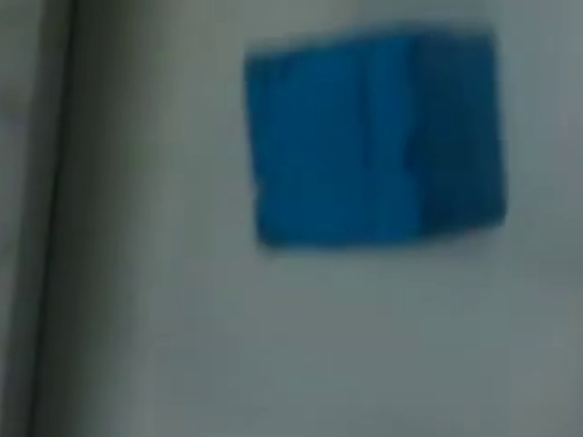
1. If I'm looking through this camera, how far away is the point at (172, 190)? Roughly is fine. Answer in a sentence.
It's roughly 40 cm from the lens.
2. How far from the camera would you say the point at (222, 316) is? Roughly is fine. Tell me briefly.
Roughly 39 cm.
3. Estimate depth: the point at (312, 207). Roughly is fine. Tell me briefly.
About 29 cm.
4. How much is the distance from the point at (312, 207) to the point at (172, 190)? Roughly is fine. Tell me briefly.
Close to 11 cm.
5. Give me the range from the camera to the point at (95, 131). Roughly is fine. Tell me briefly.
Depth: 43 cm.
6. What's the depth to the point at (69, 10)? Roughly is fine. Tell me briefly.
Maybe 40 cm.
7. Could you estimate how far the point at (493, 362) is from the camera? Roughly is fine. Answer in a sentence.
The camera is 32 cm from the point at (493, 362).
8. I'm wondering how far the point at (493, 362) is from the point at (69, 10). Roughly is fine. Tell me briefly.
Roughly 19 cm.
